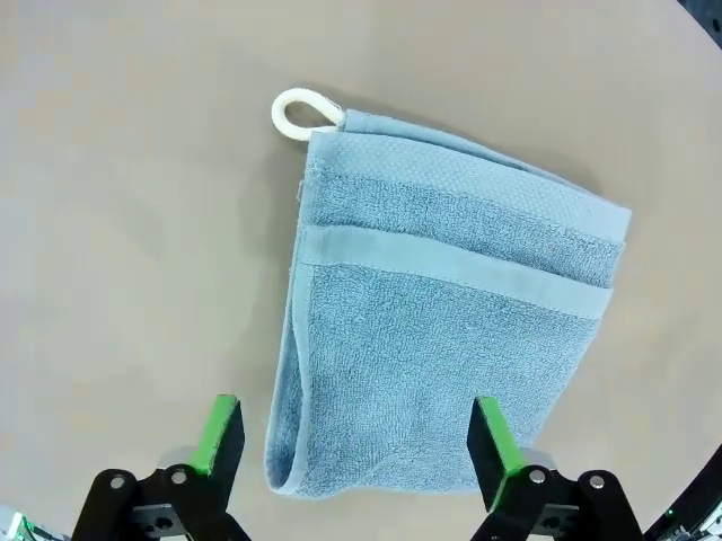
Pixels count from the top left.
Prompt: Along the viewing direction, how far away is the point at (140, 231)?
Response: 18.0 cm or so.

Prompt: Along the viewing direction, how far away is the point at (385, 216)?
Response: 17.3 cm or so.

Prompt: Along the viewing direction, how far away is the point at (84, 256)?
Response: 18.0 cm or so.

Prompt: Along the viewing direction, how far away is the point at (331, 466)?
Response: 20.9 cm or so.

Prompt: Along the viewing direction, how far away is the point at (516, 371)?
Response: 19.9 cm or so.

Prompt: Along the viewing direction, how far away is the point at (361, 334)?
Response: 19.2 cm or so.

